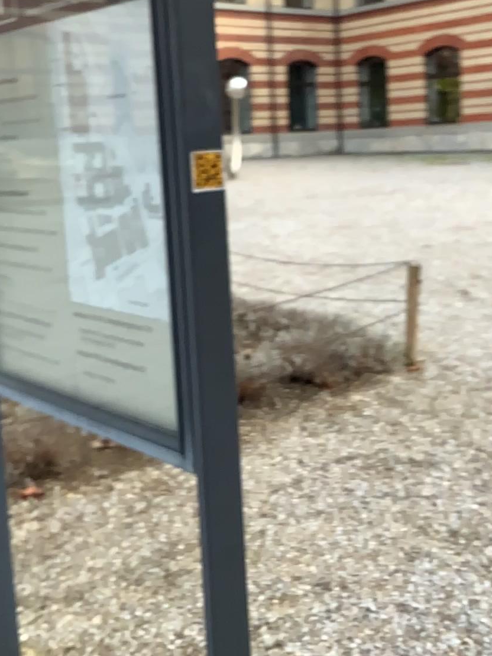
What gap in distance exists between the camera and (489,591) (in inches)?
114

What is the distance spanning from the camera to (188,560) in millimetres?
3192

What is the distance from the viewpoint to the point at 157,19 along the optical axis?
1.52m

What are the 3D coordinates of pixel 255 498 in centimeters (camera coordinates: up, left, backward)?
(-65, -4, -374)

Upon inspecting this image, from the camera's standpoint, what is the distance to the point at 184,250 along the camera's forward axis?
5.38 ft

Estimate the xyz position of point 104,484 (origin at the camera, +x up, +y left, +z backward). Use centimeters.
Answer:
(-62, 56, -384)

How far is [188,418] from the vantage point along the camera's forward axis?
1.72m

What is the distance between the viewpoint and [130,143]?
176 cm

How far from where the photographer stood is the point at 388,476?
380cm

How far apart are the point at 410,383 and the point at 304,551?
185 cm

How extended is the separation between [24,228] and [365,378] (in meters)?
3.08

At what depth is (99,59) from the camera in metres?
1.81

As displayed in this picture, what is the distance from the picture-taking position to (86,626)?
2856 millimetres

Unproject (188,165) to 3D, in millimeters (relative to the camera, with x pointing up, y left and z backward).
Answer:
(272, 97, -1590)
